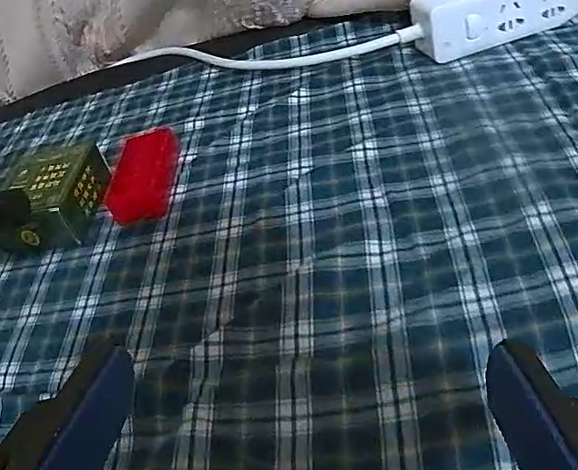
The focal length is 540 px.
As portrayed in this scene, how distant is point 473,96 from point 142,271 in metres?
0.222

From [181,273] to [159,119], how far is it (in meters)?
0.171

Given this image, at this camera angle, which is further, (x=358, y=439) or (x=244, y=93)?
(x=244, y=93)

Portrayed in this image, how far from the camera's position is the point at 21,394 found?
234 mm

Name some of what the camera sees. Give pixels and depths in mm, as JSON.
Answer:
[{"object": "checked tablecloth", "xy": [399, 249], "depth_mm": 242}, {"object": "green box", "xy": [56, 192], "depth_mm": 298}, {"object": "white power strip", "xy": [517, 12], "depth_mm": 342}, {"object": "red brick", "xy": [141, 175], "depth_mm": 305}]

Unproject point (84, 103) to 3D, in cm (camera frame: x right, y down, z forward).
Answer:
(-18.7, -11.7, 45.8)

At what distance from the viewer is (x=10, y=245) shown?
0.312 metres

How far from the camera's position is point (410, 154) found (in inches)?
11.46

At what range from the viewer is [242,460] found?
0.187 m

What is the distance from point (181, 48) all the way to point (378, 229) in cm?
29.9

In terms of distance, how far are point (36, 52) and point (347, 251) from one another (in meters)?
0.395

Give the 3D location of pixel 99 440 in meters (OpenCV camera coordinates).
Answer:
(-0.036, 0.039, 0.094)

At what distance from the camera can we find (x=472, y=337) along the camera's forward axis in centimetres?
19.9

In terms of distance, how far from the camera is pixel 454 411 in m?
0.180

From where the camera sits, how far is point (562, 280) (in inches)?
8.02

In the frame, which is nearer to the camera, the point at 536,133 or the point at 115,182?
the point at 536,133

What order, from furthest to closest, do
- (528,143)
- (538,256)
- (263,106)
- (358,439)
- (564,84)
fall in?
(263,106) → (564,84) → (528,143) → (538,256) → (358,439)

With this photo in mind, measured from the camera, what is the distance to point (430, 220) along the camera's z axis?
251mm
